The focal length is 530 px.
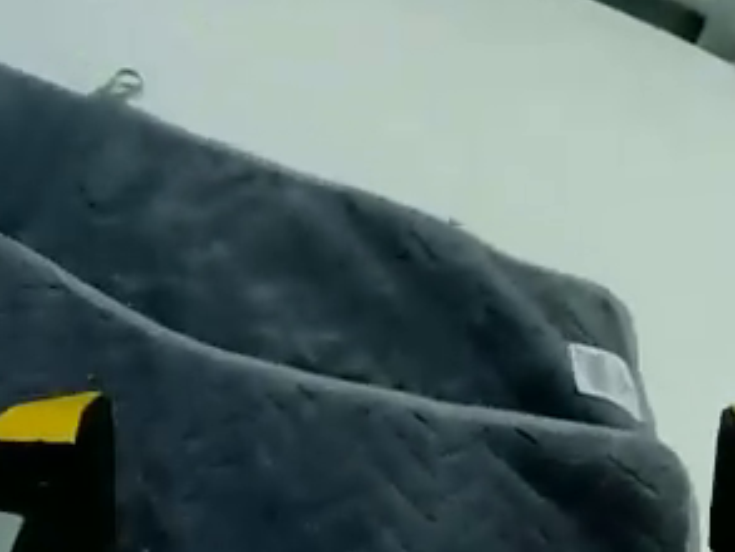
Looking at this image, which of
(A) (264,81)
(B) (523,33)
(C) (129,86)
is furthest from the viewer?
(B) (523,33)

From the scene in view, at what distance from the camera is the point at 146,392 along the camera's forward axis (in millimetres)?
197

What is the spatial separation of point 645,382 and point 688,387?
0.03 meters

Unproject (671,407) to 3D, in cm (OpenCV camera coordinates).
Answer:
(15.9, 7.8, 24.7)

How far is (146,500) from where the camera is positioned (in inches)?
6.69

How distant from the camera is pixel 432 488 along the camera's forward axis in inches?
7.74

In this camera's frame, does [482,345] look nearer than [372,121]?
Yes

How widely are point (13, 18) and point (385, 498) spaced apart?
47.2cm

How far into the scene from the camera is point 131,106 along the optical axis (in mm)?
314

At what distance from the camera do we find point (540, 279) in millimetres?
284

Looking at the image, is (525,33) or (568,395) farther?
(525,33)

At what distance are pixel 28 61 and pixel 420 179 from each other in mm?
308

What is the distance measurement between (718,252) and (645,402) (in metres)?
0.19

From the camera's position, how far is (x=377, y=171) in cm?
32.8

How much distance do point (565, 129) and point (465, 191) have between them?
15.9 centimetres

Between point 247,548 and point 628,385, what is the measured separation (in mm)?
185

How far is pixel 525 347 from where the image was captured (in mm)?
240

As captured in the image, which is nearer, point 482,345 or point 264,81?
point 482,345

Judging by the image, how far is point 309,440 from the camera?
0.20 metres

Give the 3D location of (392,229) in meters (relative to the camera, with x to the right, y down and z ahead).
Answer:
(0.014, -0.025, 0.286)

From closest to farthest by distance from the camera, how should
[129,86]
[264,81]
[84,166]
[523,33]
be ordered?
[84,166]
[129,86]
[264,81]
[523,33]

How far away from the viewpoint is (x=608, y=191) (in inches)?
14.72

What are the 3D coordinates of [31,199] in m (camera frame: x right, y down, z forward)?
(-0.181, -0.032, 0.243)
